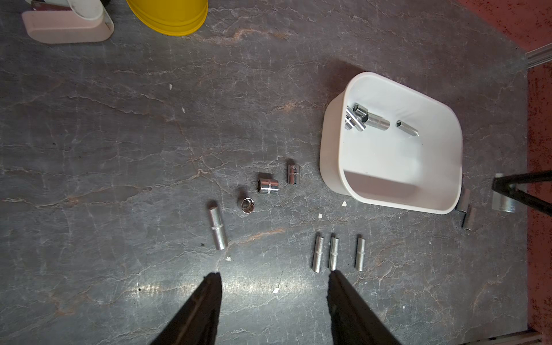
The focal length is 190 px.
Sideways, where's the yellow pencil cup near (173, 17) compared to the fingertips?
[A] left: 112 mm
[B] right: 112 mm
A

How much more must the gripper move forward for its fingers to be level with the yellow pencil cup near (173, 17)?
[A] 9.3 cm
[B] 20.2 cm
B

